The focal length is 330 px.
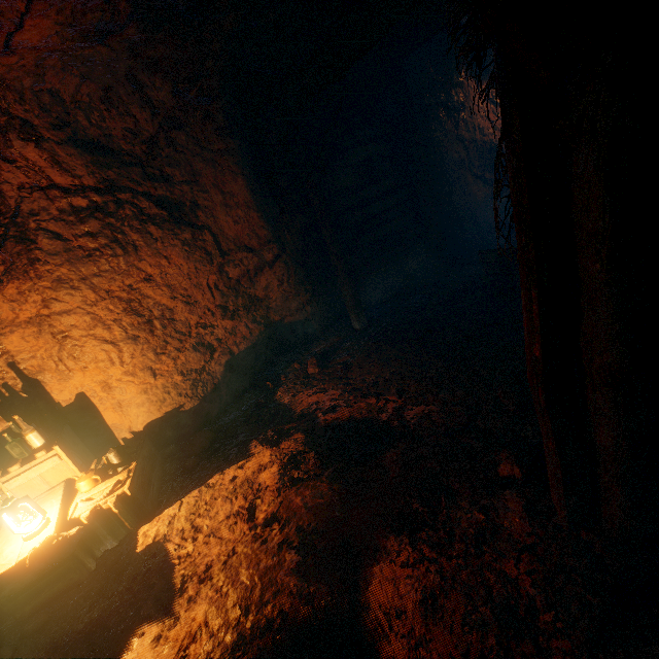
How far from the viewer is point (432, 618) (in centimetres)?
208

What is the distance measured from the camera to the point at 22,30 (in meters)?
2.57

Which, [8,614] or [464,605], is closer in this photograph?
[464,605]

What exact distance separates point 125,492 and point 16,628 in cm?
128

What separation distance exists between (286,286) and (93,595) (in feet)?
15.5

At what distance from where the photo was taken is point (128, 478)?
366 cm

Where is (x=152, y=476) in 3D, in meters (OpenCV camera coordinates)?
(-2.18, 1.81, 4.07)

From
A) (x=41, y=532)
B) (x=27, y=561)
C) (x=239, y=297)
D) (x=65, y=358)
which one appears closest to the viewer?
(x=27, y=561)

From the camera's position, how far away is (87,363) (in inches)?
177

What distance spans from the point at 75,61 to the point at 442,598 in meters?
5.75

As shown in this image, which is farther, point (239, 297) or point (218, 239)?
point (239, 297)

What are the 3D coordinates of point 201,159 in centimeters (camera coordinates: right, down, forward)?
(-186, -247, 477)

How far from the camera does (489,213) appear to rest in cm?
946

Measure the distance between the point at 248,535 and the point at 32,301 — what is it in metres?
3.86

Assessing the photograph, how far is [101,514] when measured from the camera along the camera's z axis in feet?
11.4

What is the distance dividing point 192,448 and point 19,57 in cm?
440

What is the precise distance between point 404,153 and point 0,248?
6864mm

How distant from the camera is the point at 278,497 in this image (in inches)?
127

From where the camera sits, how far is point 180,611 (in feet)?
8.30

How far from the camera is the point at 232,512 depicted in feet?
11.0

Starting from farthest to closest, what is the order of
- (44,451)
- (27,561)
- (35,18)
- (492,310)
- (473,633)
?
(492,310) → (44,451) → (27,561) → (35,18) → (473,633)

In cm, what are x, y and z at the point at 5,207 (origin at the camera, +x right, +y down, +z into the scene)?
(-383, -144, 389)

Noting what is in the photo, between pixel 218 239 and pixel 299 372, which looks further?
pixel 299 372
